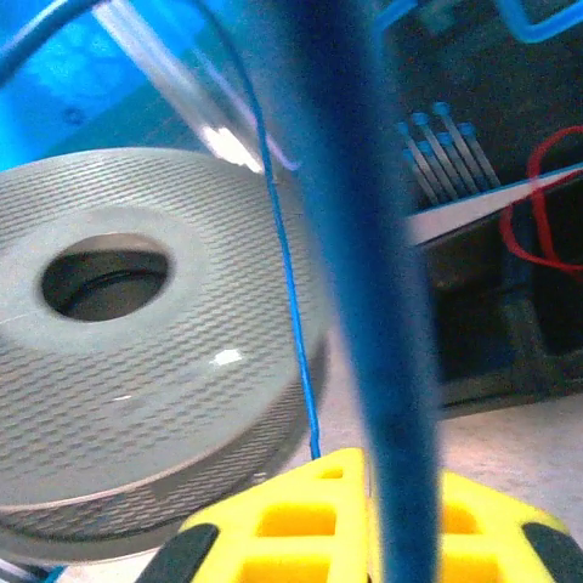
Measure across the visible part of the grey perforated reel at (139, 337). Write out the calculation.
Real span ≈ 19.4 cm
Opposite edges: (139, 148), (139, 550)
Span in pixels = 550 − 148 = 402 px
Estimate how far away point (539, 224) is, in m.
0.384
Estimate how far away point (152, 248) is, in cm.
21.5
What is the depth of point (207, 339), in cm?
18.2
